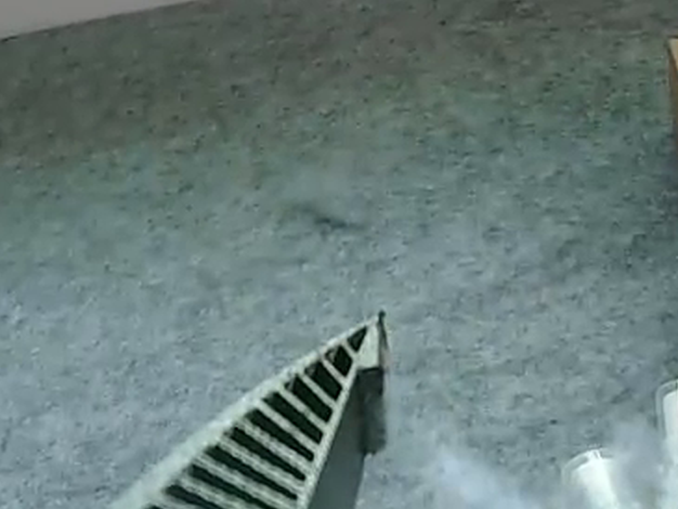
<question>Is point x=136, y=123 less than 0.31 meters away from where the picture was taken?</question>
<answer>No.</answer>
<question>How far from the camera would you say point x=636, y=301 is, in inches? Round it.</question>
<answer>Depth: 10 inches.</answer>
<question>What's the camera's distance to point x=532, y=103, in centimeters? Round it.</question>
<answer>Approximately 34 centimeters.</answer>
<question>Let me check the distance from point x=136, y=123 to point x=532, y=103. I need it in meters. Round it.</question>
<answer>It comes to 0.19 meters.</answer>
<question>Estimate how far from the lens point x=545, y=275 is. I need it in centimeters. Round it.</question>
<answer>It's roughly 28 centimeters from the lens.</answer>
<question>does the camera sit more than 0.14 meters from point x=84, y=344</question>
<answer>Yes.</answer>
